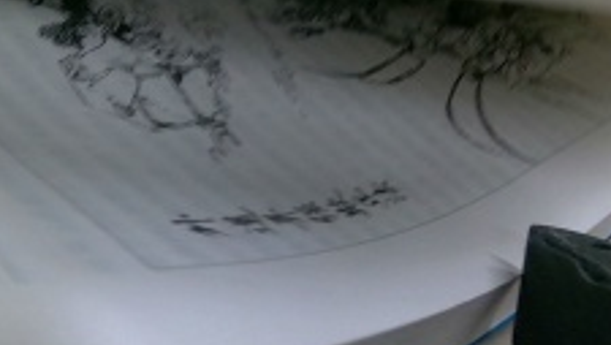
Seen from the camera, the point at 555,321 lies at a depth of 8.3 cm.
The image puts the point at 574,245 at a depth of 8.4 cm.
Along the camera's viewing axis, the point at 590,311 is 7.7 cm out.
